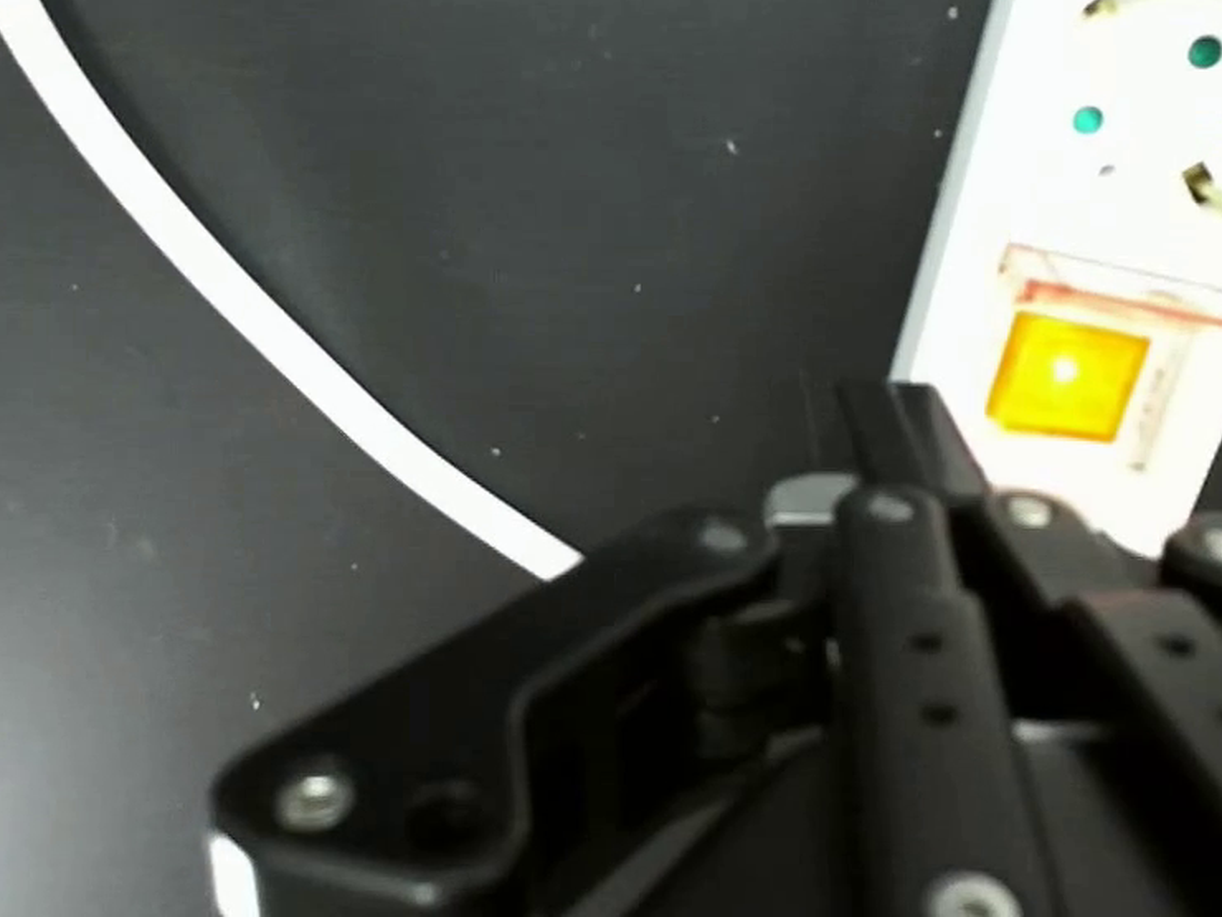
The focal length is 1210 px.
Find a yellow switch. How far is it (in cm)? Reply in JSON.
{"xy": [1067, 369], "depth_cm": 19.1}
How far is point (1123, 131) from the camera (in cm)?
18.7
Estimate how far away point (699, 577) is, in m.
0.11
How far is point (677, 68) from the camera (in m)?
0.22
